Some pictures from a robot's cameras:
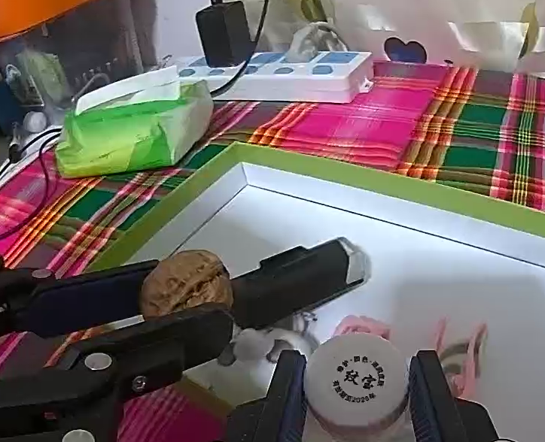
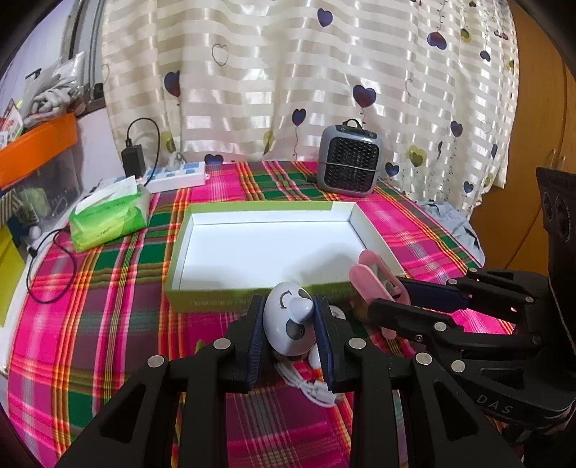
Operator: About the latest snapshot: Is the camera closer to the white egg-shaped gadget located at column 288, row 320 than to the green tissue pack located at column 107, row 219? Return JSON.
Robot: {"answer": true}
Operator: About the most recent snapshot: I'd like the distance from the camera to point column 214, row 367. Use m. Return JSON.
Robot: {"answer_m": 0.06}
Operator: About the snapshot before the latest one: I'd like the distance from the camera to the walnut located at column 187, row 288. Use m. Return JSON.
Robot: {"answer_m": 0.14}
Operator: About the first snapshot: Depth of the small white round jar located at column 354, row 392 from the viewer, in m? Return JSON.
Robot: {"answer_m": 0.10}
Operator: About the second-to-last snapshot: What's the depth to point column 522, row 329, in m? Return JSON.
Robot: {"answer_m": 0.18}
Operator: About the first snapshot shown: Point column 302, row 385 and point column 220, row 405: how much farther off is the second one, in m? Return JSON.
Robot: {"answer_m": 0.06}
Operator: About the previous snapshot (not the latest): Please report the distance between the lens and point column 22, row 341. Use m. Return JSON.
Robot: {"answer_m": 0.25}
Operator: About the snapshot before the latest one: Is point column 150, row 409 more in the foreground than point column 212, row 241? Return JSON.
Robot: {"answer": true}
